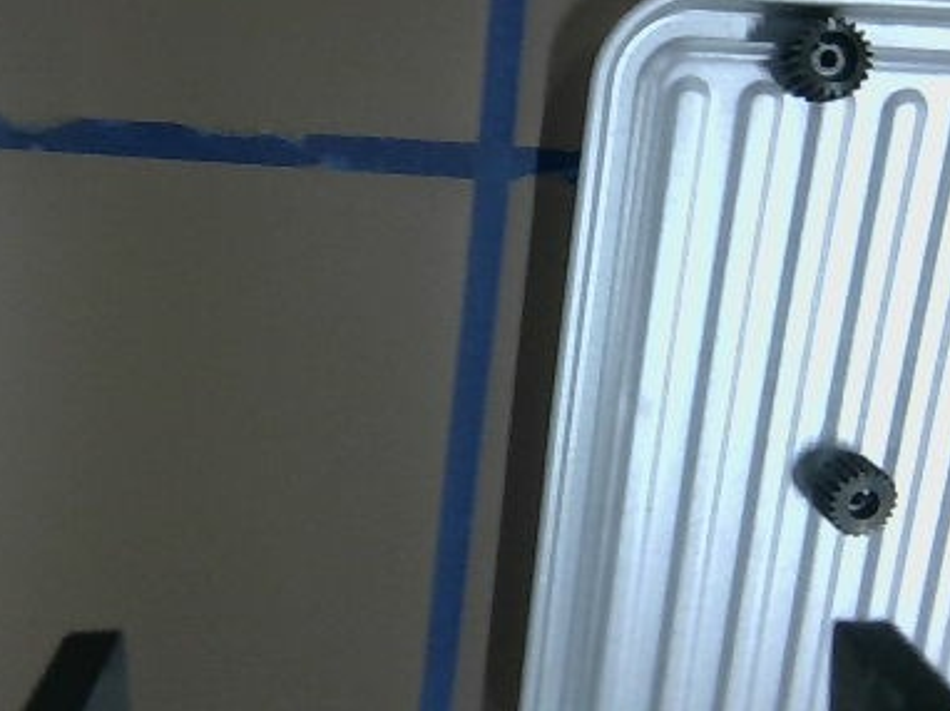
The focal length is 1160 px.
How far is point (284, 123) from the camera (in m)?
0.311
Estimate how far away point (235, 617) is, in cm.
34.8
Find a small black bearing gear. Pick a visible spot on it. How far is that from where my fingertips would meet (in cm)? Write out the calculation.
Where the fingertips would meet: pixel (470, 652), depth: about 16.0 cm
Small black bearing gear: pixel (819, 60), depth: about 30.5 cm
Forward = object depth - fingertip depth = 30.5 - 16.0 = 14.5 cm
Right of the fingertips: about 10.3 cm
Down from the fingertips: about -10.4 cm
Straight-line distance = sqrt(forward^2 + right^2 + down^2) = sqrt(14.5^2 + 10.3^2 + (-10.4)^2) = 20.6 cm
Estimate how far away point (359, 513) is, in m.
0.341
